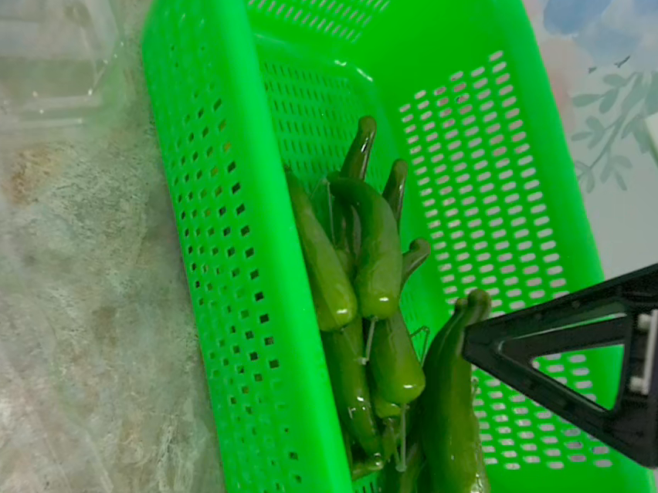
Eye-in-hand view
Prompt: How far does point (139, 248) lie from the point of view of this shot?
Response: 22 centimetres

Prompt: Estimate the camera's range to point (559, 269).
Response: 35 centimetres

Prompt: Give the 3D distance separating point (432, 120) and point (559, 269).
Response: 12 centimetres

